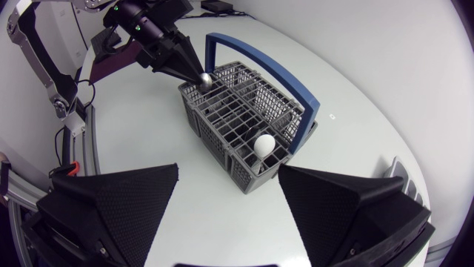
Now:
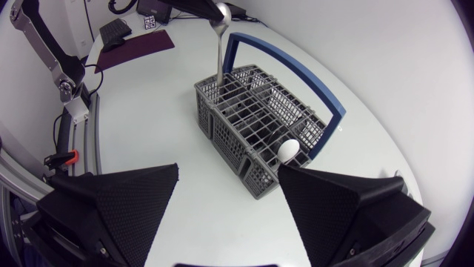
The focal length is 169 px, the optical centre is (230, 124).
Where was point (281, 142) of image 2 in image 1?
[258, 137]
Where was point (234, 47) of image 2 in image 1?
[212, 48]
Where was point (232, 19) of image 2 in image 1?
[219, 15]
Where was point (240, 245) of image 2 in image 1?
[233, 239]
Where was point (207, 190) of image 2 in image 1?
[198, 188]
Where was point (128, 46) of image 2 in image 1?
[118, 55]
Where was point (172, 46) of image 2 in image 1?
hidden
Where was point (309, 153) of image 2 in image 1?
[289, 148]
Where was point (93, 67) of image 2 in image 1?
[86, 82]
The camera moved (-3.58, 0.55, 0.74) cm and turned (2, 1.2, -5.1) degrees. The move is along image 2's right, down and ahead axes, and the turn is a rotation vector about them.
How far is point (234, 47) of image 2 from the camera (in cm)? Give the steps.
Same point in image 1: (212, 48)
Lens distortion: too large to triangulate
Estimated depth ≈ 26.8 cm
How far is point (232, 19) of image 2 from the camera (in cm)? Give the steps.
Same point in image 1: (219, 15)
Lens distortion: too large to triangulate
Estimated depth ≈ 86.6 cm
